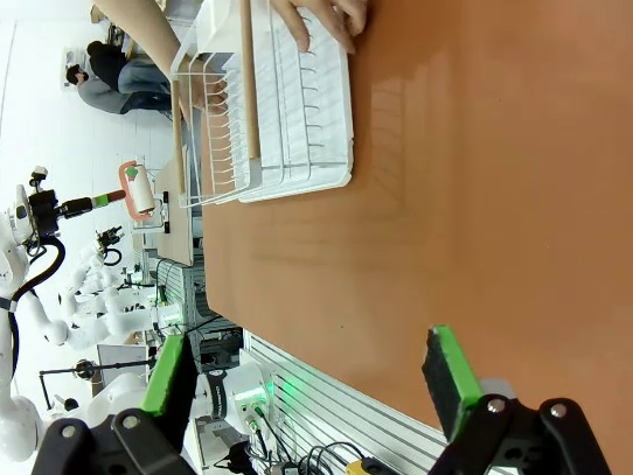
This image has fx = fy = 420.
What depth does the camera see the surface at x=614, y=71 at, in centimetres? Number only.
24.2
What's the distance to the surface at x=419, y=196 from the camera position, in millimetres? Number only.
455
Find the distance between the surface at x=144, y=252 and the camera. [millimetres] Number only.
2561
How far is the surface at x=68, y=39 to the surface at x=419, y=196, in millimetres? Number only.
3704
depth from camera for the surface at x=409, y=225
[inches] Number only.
18.6
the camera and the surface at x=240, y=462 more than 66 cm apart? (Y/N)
Y
